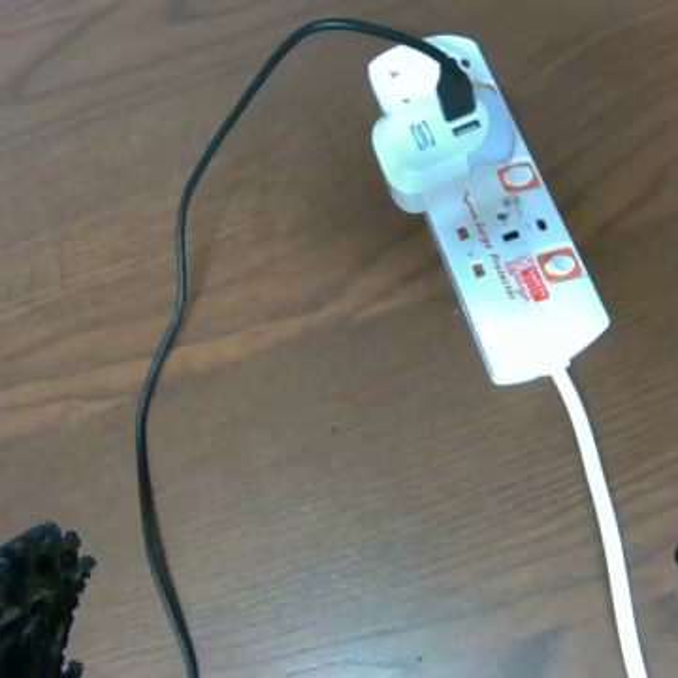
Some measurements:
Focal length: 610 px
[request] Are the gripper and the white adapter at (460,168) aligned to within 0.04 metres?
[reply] no
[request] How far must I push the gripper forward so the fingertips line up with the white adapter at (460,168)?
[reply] Approx. 24.1 centimetres.
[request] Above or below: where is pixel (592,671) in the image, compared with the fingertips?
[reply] Below.
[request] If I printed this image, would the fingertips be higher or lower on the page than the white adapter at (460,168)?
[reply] Lower.
